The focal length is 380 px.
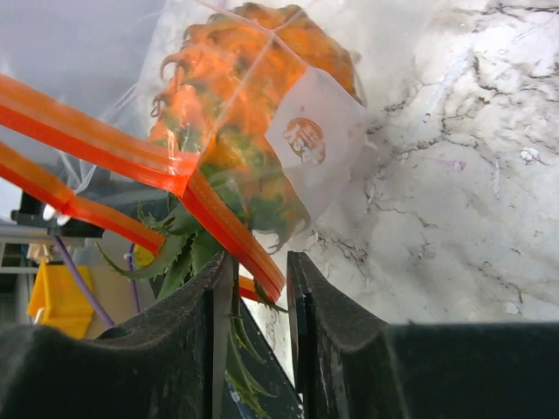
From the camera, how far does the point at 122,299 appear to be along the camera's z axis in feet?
1.817

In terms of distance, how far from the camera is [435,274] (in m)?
0.208

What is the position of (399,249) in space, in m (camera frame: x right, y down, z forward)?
(0.072, 0.024, 0.226)

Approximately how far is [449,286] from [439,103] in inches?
4.09

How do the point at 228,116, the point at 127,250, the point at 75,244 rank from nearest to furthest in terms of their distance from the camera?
the point at 228,116
the point at 127,250
the point at 75,244

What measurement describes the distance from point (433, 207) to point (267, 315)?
0.163 meters

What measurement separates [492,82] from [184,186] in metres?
0.173

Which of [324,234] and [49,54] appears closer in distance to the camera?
[324,234]

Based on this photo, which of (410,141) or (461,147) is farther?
(410,141)

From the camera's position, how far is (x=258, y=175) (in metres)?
0.148

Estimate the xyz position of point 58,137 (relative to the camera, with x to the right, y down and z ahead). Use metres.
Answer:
(-0.064, -0.021, 0.108)

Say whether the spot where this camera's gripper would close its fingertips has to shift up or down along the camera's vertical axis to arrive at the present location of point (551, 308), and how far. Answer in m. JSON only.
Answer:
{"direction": "down", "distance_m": 0.025}

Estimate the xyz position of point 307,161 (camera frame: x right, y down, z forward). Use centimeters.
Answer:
(1.1, -2.0, 15.9)

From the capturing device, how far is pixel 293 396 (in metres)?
0.277

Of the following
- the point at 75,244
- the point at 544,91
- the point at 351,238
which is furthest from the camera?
the point at 75,244

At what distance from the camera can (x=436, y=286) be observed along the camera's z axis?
20.7 cm

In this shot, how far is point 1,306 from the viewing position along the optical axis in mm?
2384

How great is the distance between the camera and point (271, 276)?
15.5cm

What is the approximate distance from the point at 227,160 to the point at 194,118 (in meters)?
0.020

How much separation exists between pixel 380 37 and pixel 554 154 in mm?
136

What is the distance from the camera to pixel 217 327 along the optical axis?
10.8cm

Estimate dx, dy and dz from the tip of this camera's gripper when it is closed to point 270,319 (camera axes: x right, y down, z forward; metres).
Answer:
(0.000, 0.070, 0.158)

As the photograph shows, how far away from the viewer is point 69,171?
348 millimetres

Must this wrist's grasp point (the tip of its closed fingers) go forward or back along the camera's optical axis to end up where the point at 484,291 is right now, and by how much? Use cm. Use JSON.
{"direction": "forward", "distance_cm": 3.9}

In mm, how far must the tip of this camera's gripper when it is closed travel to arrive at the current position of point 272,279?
12

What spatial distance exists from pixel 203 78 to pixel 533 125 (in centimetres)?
15.5
